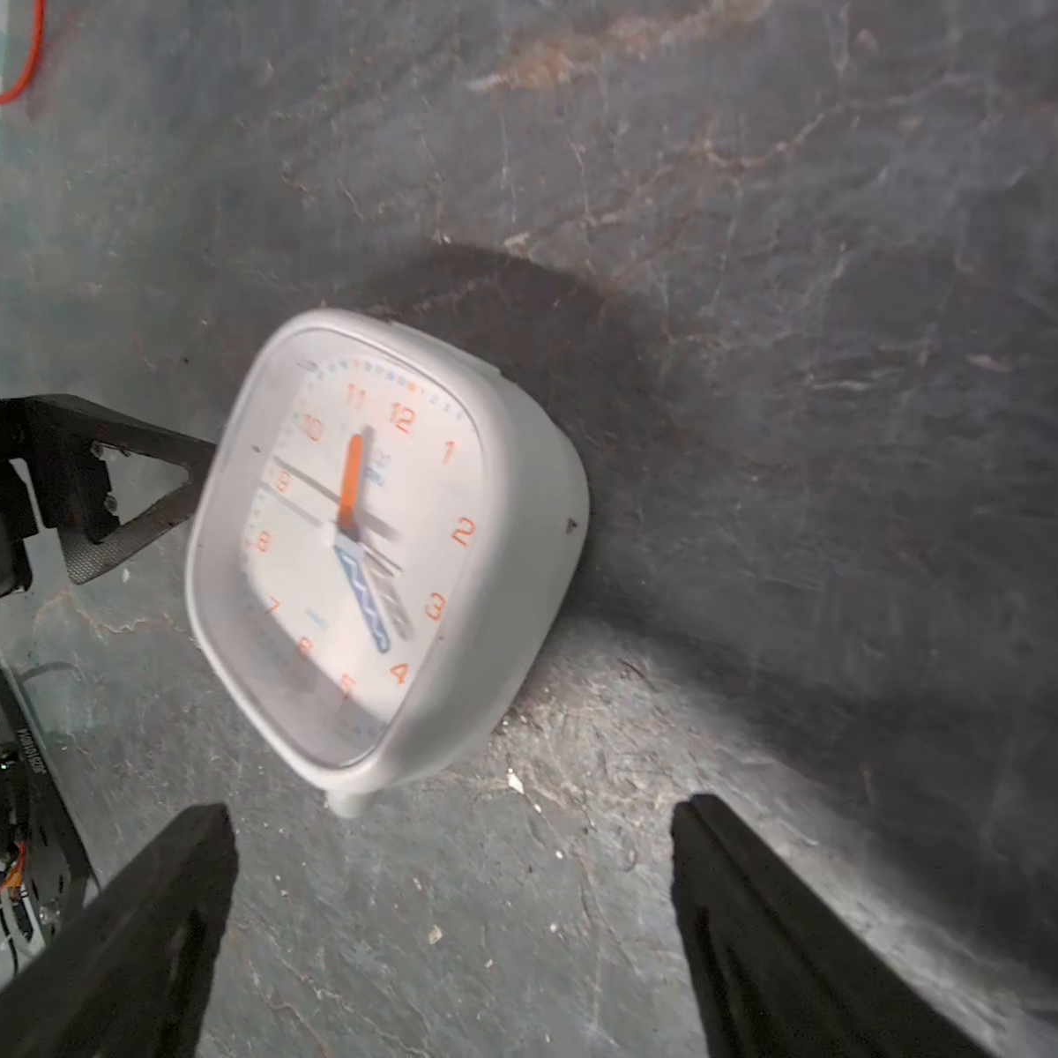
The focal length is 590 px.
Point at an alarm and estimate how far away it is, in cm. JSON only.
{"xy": [388, 526], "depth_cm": 12.8}
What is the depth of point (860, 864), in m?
0.106
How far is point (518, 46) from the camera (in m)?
0.152
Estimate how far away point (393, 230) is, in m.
0.180
